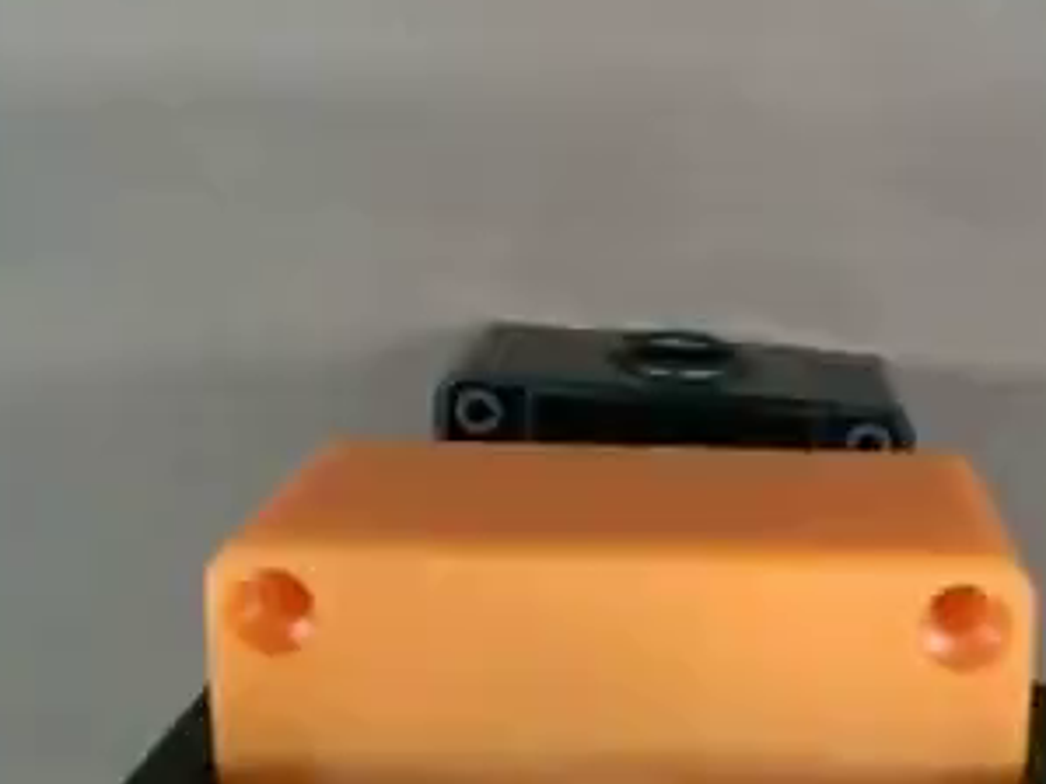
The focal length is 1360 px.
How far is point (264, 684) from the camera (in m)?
0.125
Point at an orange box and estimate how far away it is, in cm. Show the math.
Position in the image: (764, 652)
Edge pixels: (222, 771), (1019, 771)
Apparent span = 1019 - 222 = 797 px
Actual span ~ 7.4 cm
Depth = focal length * actual span / apparent span = 1360 * 7.4 / 797 = 12.6 cm
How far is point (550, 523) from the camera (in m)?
0.131
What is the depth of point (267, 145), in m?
0.223
